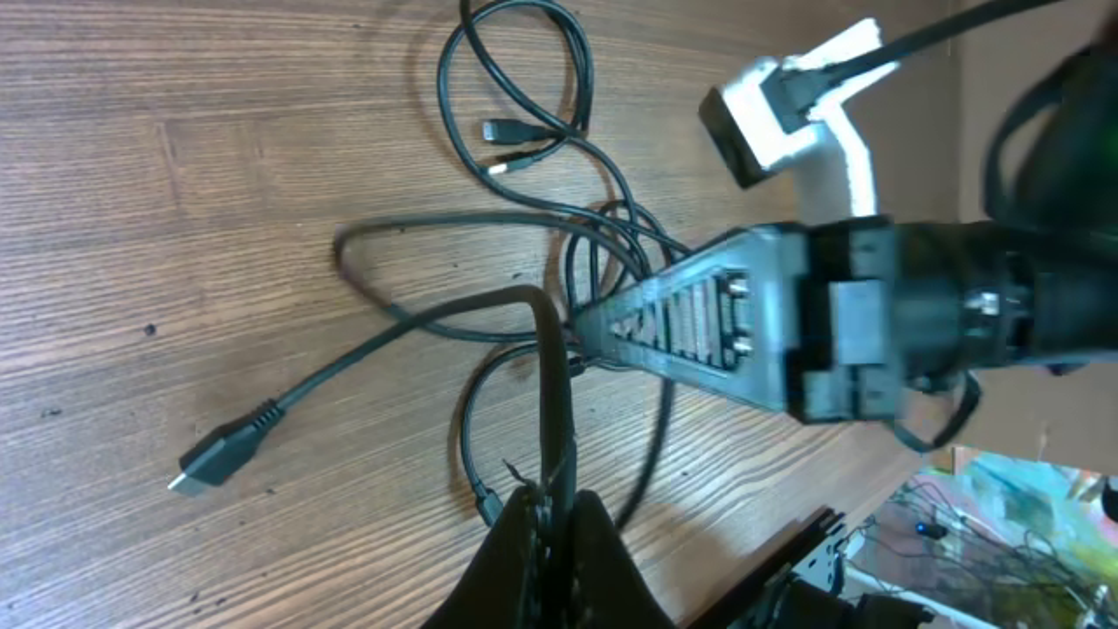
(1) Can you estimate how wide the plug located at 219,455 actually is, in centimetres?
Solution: I'd put it at 2.1 centimetres.
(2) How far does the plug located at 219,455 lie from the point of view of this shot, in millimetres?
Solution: Roughly 268 millimetres.
